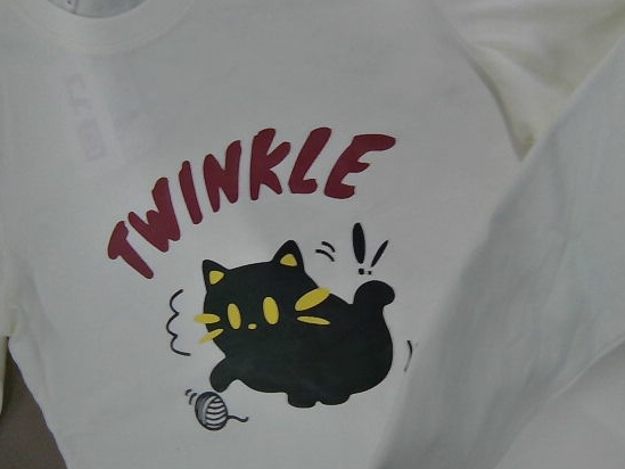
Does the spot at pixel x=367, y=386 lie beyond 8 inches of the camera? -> Yes
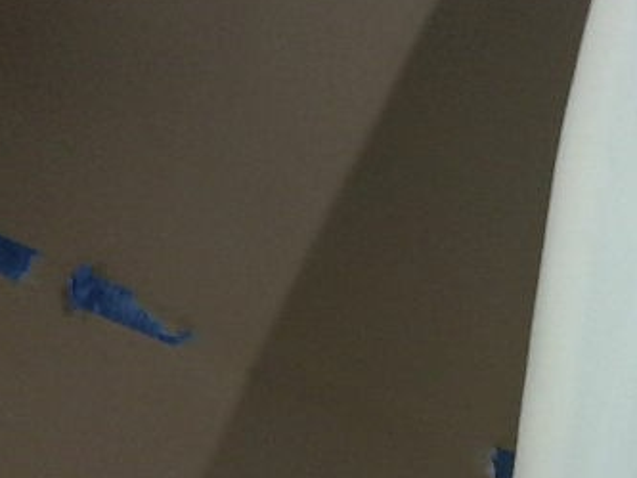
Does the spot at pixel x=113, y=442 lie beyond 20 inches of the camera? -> No
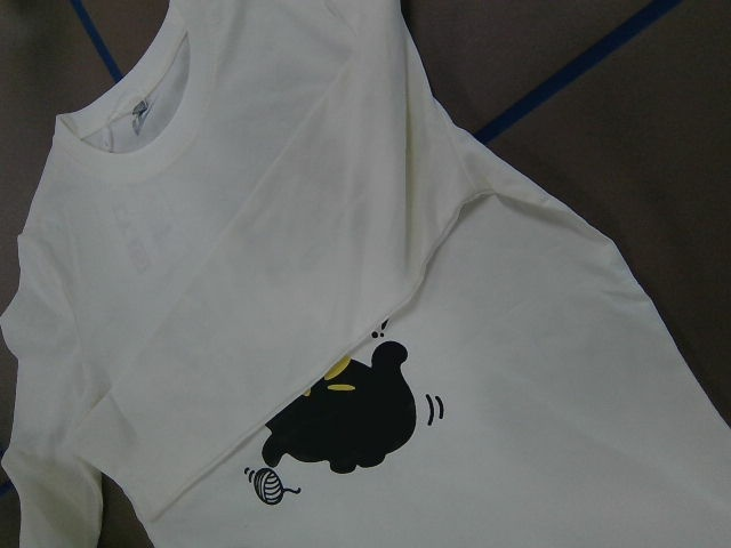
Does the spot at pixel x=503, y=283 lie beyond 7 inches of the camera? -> Yes
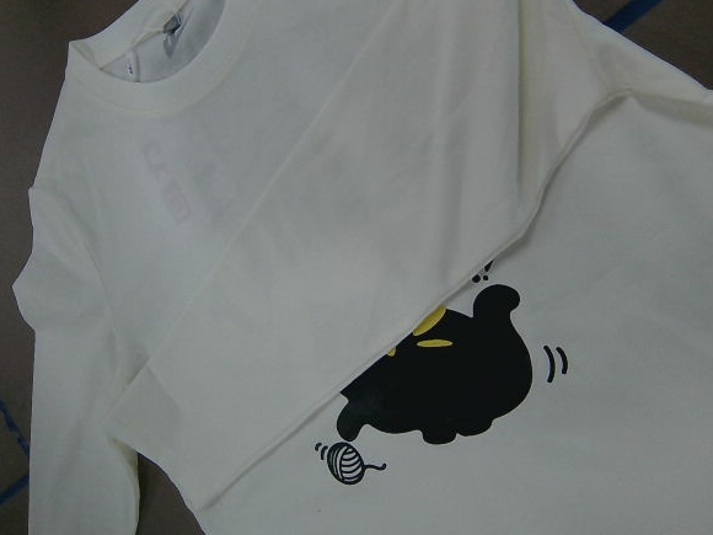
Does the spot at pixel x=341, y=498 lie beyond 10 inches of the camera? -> Yes
